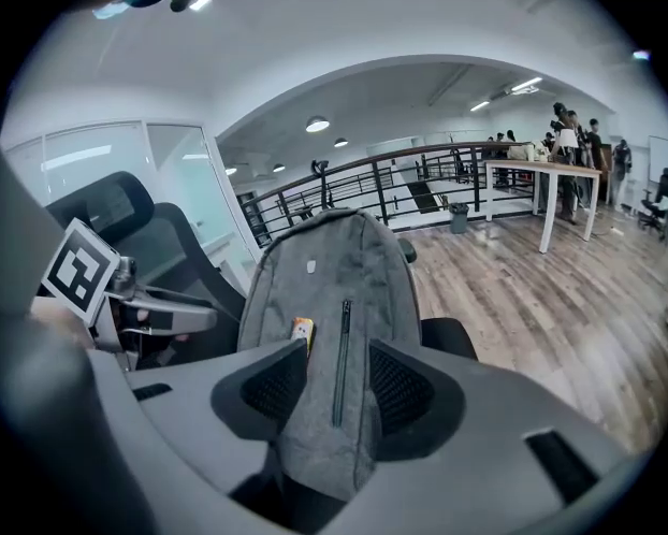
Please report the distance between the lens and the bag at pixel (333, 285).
approx. 0.253 metres
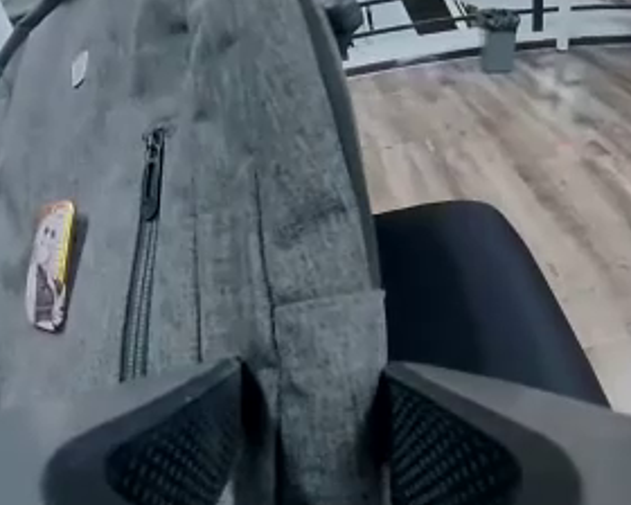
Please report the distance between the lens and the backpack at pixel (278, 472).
approx. 0.100 metres
